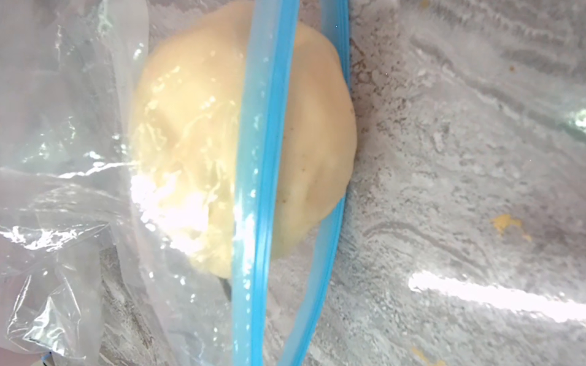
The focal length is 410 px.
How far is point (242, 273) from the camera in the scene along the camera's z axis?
121 millimetres

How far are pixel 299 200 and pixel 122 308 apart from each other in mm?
309

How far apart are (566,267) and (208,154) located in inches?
4.13

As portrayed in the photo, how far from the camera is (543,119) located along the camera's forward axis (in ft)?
0.341

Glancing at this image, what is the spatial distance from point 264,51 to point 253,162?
0.087 feet

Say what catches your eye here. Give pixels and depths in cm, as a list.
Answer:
- parted strip (260, 202): 11.2 cm

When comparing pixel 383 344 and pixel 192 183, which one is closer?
pixel 192 183

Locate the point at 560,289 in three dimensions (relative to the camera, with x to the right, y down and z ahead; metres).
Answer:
(0.077, 0.028, 0.111)

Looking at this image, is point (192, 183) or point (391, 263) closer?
point (192, 183)

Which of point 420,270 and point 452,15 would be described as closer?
point 452,15

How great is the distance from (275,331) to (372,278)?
79mm

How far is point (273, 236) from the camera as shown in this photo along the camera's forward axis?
12.3 cm

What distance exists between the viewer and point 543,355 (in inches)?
4.72

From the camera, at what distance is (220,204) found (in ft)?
0.402

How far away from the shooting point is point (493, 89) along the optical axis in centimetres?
11.1

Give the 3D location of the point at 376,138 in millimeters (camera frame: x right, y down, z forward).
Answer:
(30, -15, 144)

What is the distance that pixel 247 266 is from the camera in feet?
0.391

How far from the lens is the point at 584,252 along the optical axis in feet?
0.343
